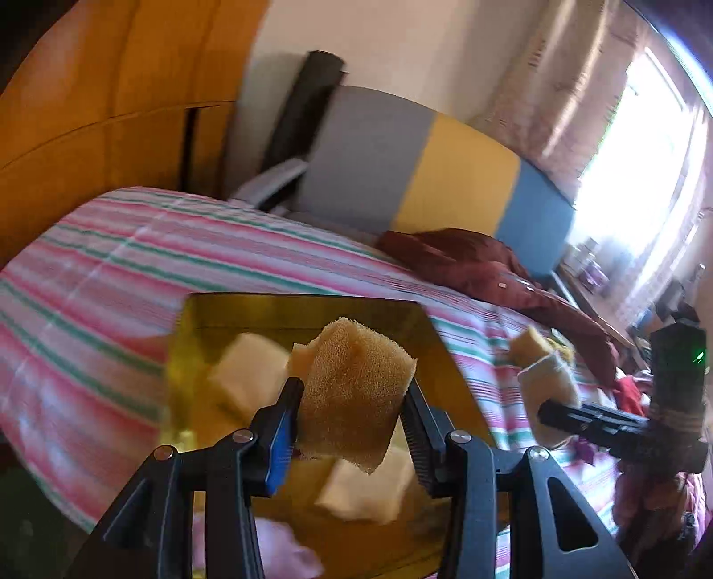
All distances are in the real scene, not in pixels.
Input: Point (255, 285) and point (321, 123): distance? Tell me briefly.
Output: Roughly 81.2 centimeters in a straight line.
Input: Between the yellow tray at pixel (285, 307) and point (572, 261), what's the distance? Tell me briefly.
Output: That's roughly 150.9 centimeters.
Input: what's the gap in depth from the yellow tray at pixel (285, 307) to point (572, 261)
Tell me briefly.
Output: Just about 79.6 centimeters.
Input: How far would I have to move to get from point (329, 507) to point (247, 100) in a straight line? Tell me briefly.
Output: approx 149.2 centimeters
